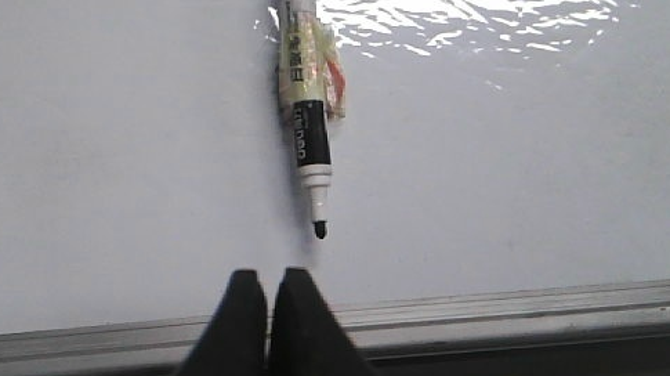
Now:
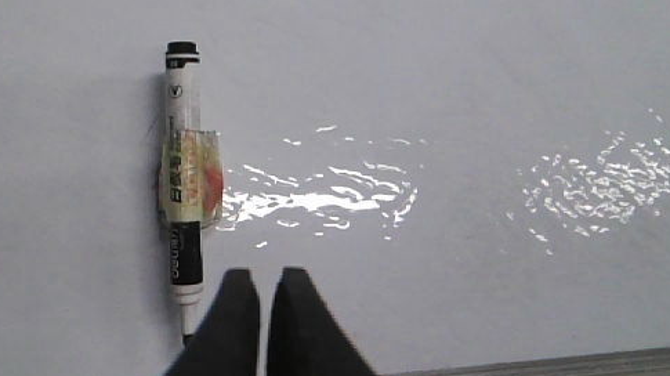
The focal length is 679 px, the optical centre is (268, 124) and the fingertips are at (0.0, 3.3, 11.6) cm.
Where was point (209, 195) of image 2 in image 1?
[331, 84]
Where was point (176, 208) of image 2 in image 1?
[298, 87]
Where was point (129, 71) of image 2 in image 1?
out of view
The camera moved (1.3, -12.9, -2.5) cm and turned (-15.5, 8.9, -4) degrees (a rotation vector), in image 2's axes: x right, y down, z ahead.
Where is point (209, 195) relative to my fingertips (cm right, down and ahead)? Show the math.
Same point in image 1: (331, 84)
Lens distortion: small
Corrected for the turn = (331, 84) rotated by (15.5, -8.9, 4) degrees = (235, -107)
Disparity in y = -107 - 195 = -302 px
Pixels from centre = -107 - 124 = -231 px
Depth = (focal length * move down - pixels from centre * move ahead) / disparity = (679 * (-12.9) - (-231) * (-2.5)) / (-302) = (-8759.1 - 577.5) / (-302) = -9336.6 / (-302) = 30.9 cm
Right of the camera = (x - centre x) * depth / focal length = (209 - 268) * 30.9 / 679 = -2.7 cm
Down from the camera = (y - centre y) * depth / focal length = (195 - 124) * 30.9 / 679 = 3.2 cm
From the fingertips = (right, down, depth) - fingertips = (-2.7, 3.2, 30.9) - (0.0, 3.3, 11.6) = (-2.7, -0.1, 19.3) cm
Between the fingers? no
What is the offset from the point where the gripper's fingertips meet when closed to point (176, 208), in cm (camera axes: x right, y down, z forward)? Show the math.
Same point in image 1: (298, 87)
Lens distortion: small
Corrected for the turn = (298, 87) rotated by (15.5, -8.9, 4) degrees = (200, -107)
Disparity in y = -107 - 208 = -315 px
Pixels from centre = -107 - 124 = -231 px
Depth = (focal length * move down - pixels from centre * move ahead) / disparity = (679 * (-12.9) - (-231) * (-2.5)) / (-315) = (-8759.1 - 577.5) / (-315) = -9336.6 / (-315) = 29.6 cm
Right of the camera = (x - centre x) * depth / focal length = (176 - 268) * 29.6 / 679 = -4.0 cm
Down from the camera = (y - centre y) * depth / focal length = (208 - 124) * 29.6 / 679 = 3.7 cm
From the fingertips = (right, down, depth) - fingertips = (-4.0, 3.7, 29.6) - (0.0, 3.3, 11.6) = (-4.0, 0.4, 18.0) cm
Between the fingers? no
